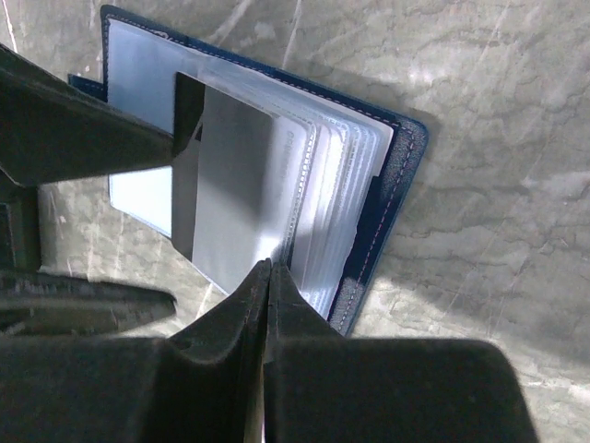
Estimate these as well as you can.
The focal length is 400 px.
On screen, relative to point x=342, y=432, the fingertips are higher.
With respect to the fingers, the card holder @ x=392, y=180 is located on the right.
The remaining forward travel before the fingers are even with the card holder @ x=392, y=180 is 12 mm.
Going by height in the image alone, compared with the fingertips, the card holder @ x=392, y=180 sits higher.
